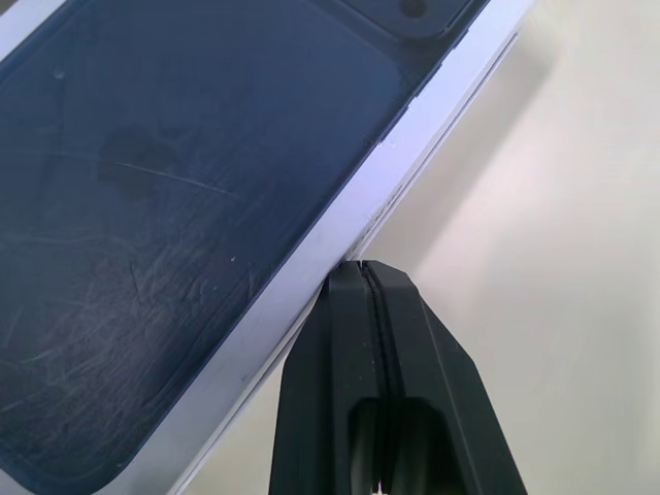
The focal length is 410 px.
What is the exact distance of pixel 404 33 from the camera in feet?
0.32

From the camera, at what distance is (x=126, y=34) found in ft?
0.32

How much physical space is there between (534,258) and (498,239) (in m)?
0.01

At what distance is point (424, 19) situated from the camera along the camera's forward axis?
0.10 m

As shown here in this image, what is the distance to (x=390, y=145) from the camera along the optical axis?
93 millimetres

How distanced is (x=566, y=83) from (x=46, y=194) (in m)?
0.17

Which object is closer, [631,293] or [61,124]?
[61,124]

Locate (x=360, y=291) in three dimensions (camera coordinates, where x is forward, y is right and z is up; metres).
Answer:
(0.079, 0.007, -0.009)

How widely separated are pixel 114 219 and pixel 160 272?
0.053ft

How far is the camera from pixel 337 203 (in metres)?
0.09

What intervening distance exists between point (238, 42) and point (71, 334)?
0.249ft

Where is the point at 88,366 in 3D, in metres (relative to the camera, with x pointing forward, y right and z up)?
(0.082, -0.048, -0.024)

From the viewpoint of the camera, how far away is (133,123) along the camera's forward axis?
0.09 metres

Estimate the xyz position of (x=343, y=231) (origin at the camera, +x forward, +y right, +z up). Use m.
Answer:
(0.089, 0.004, 0.003)

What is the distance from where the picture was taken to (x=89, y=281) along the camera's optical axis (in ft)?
0.28

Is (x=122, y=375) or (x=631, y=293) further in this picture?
(x=631, y=293)

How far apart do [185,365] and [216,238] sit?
0.089 ft

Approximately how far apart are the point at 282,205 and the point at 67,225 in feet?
0.15

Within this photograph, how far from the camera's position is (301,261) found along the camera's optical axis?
0.287ft

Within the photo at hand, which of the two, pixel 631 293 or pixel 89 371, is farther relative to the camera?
pixel 631 293

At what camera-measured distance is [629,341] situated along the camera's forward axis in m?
0.13
